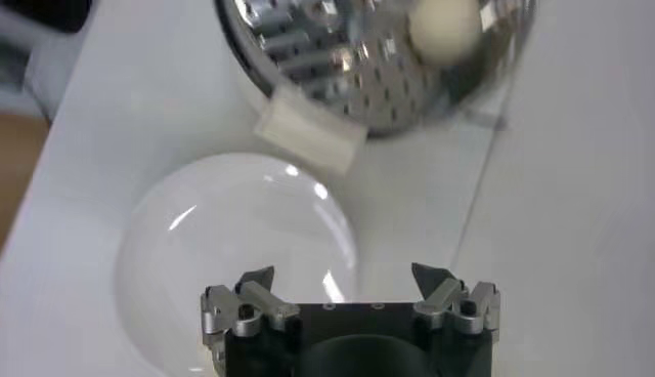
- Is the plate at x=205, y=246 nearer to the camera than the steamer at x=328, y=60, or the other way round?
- The steamer sits closer.
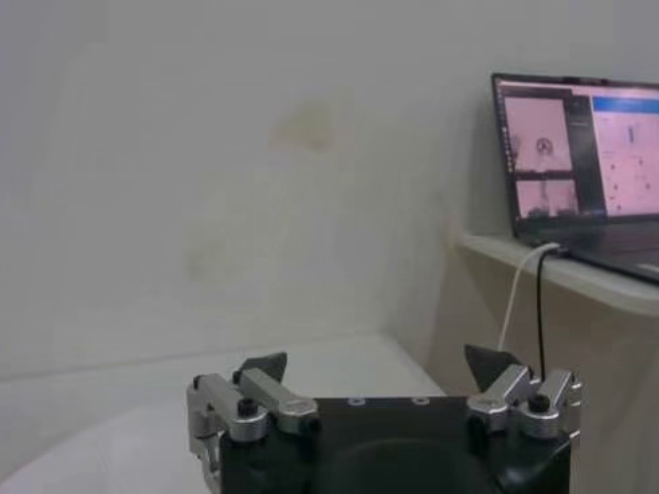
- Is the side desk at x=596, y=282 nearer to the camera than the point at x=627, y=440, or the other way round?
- The side desk at x=596, y=282 sits closer.
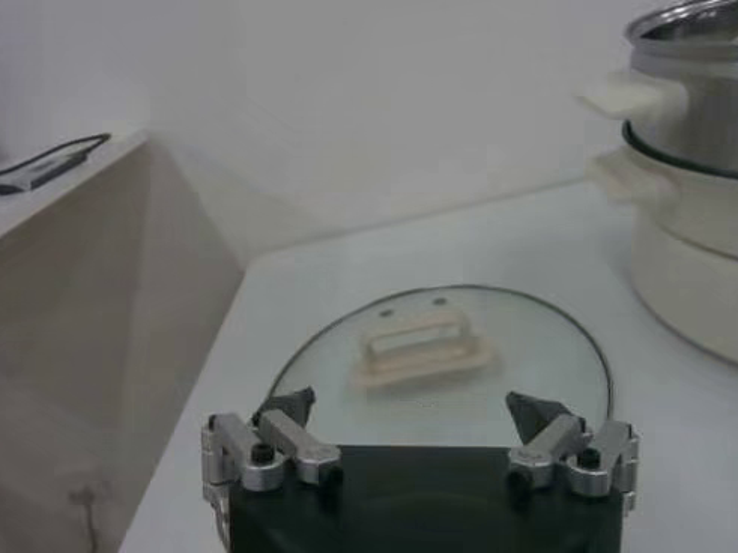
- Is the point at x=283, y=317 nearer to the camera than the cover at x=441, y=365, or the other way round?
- The cover at x=441, y=365 sits closer.
